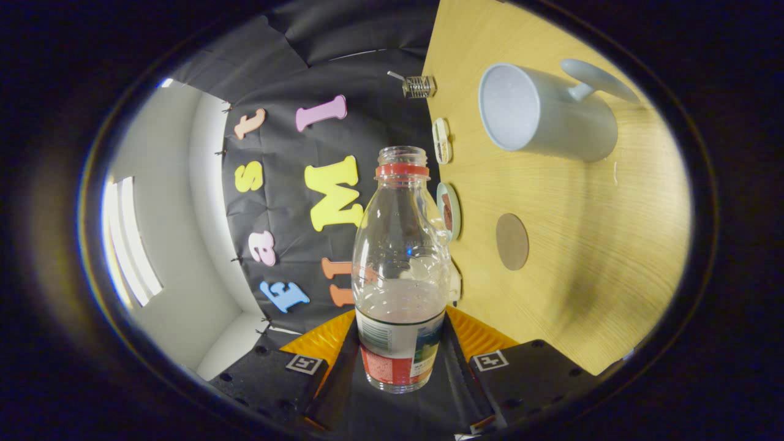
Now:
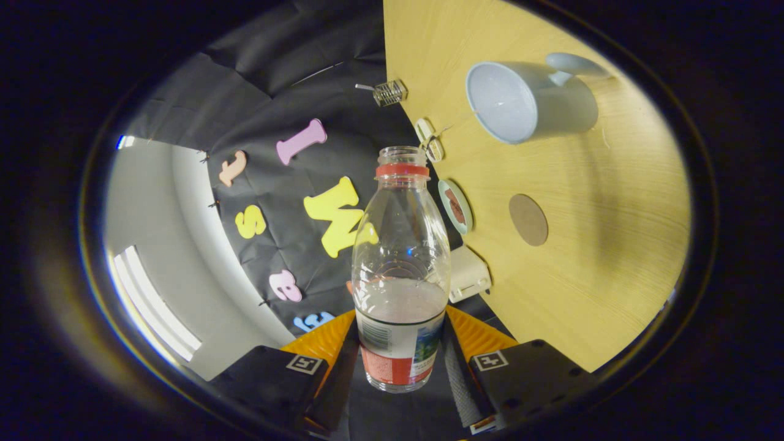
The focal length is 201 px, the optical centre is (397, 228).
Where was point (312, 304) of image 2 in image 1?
[283, 271]
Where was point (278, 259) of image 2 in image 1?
[264, 219]
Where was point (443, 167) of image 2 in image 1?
[447, 170]
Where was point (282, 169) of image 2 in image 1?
[295, 134]
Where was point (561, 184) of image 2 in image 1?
[554, 212]
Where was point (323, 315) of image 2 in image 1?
[290, 285]
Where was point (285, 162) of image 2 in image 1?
[300, 128]
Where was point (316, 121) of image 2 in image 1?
[341, 97]
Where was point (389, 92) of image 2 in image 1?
[419, 86]
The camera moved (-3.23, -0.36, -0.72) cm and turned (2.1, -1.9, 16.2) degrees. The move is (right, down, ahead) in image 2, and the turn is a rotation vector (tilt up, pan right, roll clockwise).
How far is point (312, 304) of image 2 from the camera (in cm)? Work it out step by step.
Same point in image 1: (283, 271)
Lens distortion: too large to triangulate
Depth by eye ≈ 110.1 cm
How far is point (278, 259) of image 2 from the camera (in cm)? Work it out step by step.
Same point in image 1: (264, 219)
Lens distortion: too large to triangulate
Depth by eye ≈ 105.4 cm
